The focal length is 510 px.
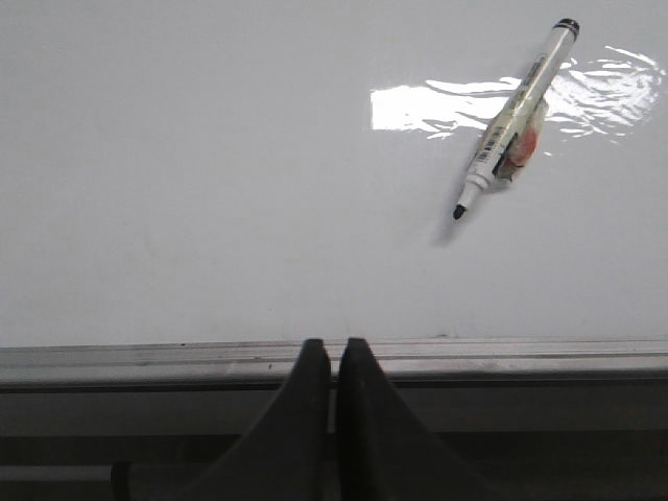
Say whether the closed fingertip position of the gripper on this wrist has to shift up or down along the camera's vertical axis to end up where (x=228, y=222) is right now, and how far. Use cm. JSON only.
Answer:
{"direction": "up", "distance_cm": 3.7}

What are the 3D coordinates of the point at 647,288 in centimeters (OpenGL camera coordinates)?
(17.0, -3.2, -28.3)

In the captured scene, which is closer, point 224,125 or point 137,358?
point 137,358

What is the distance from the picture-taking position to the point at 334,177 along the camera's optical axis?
306 millimetres

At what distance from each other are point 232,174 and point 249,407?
0.133 m

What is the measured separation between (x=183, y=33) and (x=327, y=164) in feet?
0.428

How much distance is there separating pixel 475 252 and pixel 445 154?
0.061 metres

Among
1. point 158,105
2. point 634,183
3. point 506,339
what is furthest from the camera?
point 158,105

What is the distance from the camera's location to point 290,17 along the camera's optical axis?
1.104 ft

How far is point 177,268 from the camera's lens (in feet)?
0.960

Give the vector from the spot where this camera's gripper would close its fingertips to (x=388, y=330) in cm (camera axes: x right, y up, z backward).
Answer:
(3.0, -2.2, -16.4)

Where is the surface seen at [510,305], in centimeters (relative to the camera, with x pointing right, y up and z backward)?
(9.6, -4.1, -28.2)

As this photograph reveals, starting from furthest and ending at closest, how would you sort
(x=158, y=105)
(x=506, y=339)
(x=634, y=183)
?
(x=158, y=105) > (x=634, y=183) > (x=506, y=339)

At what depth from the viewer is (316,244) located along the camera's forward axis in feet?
0.967

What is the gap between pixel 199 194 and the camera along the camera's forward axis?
0.305 m

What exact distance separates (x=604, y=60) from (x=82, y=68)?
32.7 centimetres

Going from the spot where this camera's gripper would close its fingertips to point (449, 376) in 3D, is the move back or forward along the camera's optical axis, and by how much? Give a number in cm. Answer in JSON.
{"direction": "forward", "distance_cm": 15.2}

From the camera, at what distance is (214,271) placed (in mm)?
292

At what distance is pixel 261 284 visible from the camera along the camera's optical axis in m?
0.289

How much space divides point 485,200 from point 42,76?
285 mm

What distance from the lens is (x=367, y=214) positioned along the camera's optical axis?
11.76 inches

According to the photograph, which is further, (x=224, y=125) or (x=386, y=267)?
(x=224, y=125)

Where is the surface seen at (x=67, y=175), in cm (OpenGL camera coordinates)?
(-15.9, 3.2, -30.9)

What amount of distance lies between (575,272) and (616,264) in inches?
0.91

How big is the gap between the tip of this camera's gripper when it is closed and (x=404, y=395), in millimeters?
173

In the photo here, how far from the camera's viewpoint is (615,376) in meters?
0.267

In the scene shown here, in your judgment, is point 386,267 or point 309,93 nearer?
point 386,267
